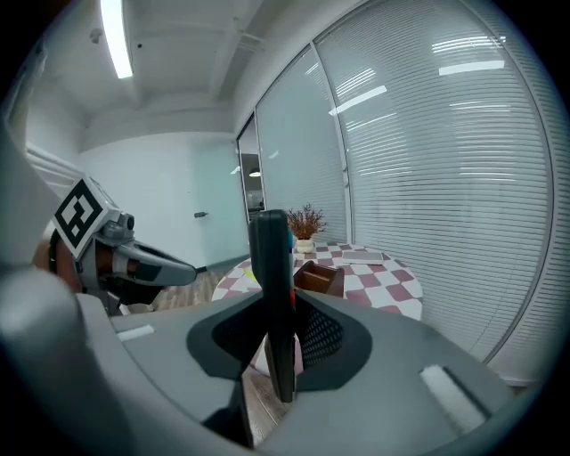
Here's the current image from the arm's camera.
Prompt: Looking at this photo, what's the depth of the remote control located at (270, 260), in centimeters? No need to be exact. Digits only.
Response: 8

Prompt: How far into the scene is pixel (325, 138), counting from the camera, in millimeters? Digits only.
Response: 788

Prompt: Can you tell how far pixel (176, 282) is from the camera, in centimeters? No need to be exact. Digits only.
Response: 13

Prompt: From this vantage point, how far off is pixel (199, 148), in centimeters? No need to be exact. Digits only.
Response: 192

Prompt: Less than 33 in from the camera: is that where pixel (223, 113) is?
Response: No.

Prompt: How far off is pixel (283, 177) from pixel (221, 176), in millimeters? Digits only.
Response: 1495

